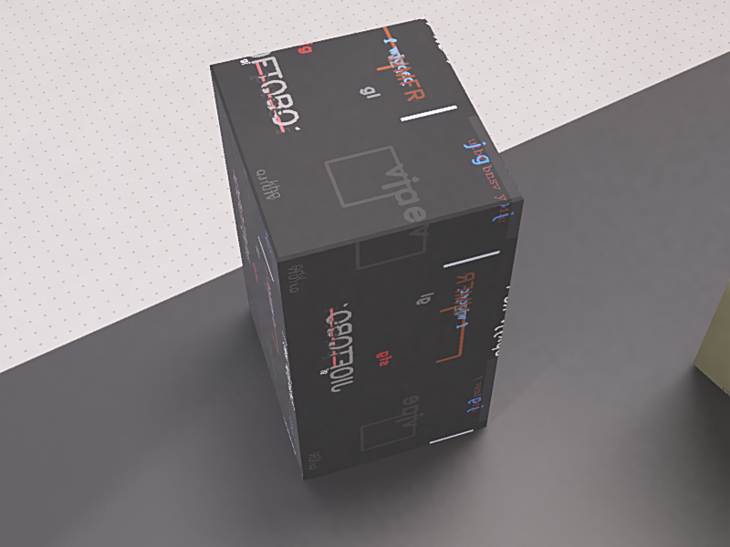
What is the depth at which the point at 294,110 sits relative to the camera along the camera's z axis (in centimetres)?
30.2

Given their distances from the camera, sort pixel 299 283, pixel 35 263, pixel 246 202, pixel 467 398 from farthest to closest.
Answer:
pixel 35 263, pixel 467 398, pixel 246 202, pixel 299 283

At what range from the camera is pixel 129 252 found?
5.241 feet

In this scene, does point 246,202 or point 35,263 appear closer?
point 246,202

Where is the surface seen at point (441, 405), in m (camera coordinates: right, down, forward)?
(0.025, 0.044, 0.357)

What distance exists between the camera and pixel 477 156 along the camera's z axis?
11.46 inches

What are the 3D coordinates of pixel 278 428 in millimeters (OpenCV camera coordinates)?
(-31, 55, 382)

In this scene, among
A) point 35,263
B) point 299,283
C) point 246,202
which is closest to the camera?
point 299,283

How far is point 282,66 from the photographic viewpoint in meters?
0.313

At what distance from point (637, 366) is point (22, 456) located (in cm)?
22.3

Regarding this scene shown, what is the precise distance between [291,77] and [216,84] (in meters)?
0.022

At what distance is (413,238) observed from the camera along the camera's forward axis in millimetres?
281

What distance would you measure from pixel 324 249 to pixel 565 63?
164.0 centimetres

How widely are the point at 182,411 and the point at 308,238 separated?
0.447 ft

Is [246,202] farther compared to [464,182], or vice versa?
[246,202]

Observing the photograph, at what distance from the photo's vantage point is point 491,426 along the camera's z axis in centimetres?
38.2

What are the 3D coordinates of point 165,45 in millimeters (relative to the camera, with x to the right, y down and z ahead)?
(-346, -397, 1873)

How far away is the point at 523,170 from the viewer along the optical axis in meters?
0.455

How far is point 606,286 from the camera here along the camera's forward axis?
0.418 meters

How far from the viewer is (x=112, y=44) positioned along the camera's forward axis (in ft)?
6.155

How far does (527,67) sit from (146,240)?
70.8 cm

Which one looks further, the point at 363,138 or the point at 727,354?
the point at 727,354

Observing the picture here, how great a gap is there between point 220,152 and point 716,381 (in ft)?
4.579
